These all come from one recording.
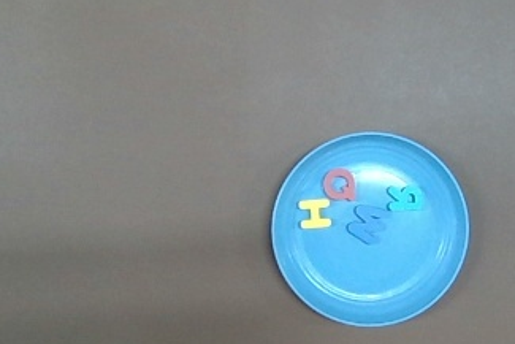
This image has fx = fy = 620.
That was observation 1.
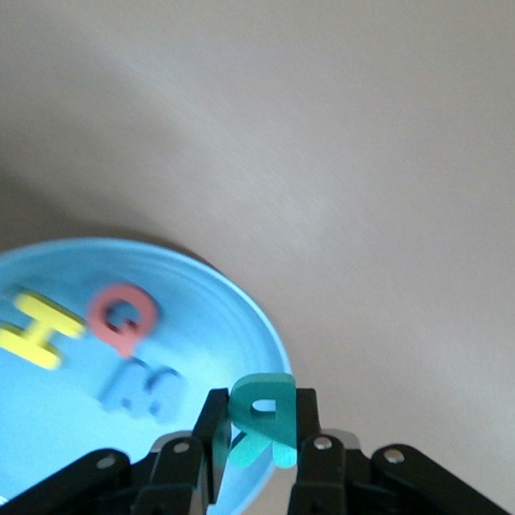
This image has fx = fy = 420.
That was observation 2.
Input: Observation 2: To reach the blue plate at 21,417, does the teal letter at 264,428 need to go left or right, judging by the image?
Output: left
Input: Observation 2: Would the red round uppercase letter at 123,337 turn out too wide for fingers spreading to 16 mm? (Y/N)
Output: Y
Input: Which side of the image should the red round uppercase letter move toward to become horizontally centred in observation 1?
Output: left
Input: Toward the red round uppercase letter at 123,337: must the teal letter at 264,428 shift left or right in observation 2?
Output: left
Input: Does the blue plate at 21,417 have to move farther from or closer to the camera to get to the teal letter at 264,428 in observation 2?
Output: closer
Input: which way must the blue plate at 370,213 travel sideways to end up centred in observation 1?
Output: left
